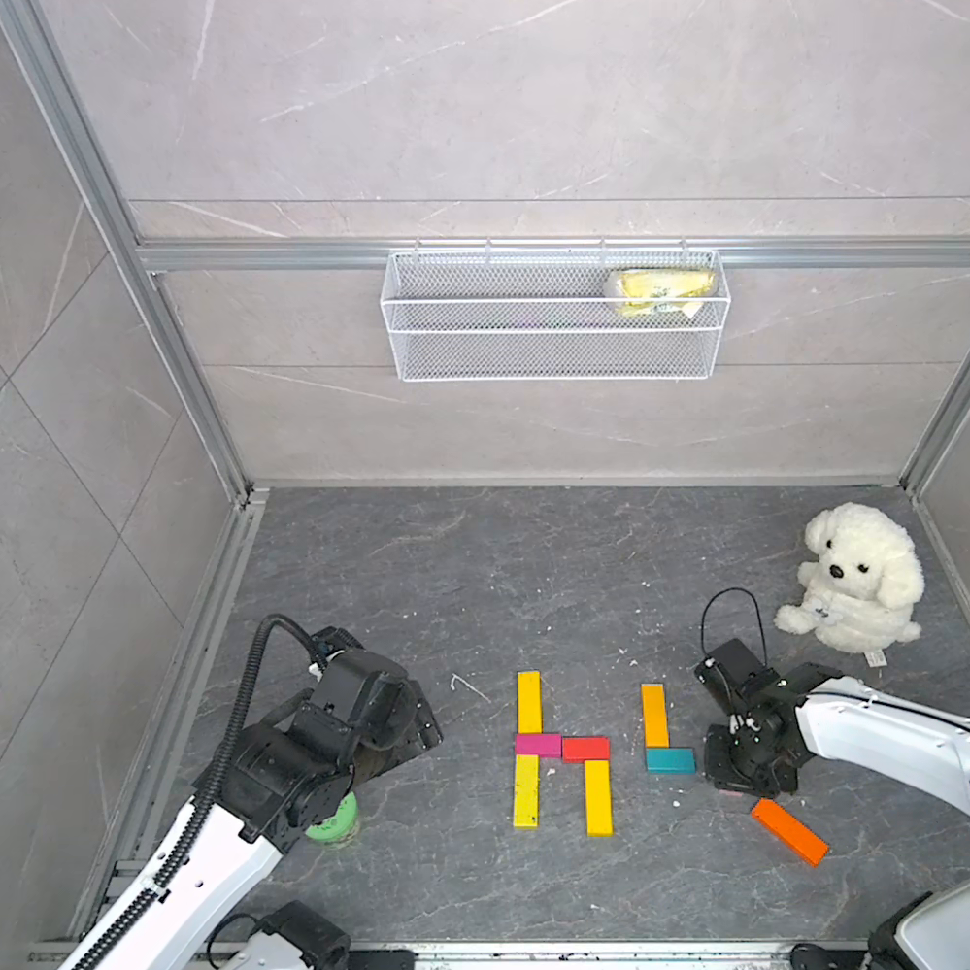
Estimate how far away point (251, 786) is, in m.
0.488
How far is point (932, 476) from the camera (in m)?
1.236
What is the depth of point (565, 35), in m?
0.757
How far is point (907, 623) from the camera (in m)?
0.983
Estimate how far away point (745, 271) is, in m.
0.974
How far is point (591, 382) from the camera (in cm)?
110.1
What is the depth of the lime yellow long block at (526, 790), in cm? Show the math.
Physical span ≈ 8.8 cm
Edge pixels: (526, 754), (526, 826)
Span in pixels = 826 − 754 = 72 px
Focal length ≈ 710 px
Depth = focal length × physical span / span in pixels = 710 × 8.8 / 72 = 86.8 cm
